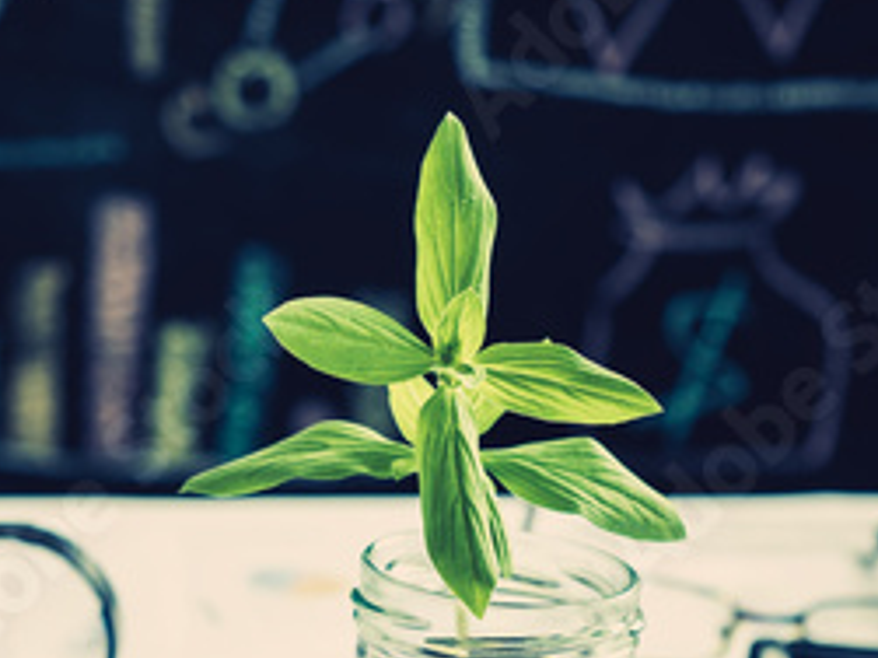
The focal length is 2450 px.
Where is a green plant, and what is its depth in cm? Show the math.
Location: (456, 397)
Opposite edges: (344, 299), (631, 537)
Apparent size = √((631 - 344)² + (537 - 299)²) = 373 px
True size ≈ 7.6 cm
Distance = focal length · true size / apparent size = 2450 · 7.6 / 373 = 49.9 cm
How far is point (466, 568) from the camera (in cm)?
47.7
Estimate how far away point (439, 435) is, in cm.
48.6
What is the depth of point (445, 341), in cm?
50.1
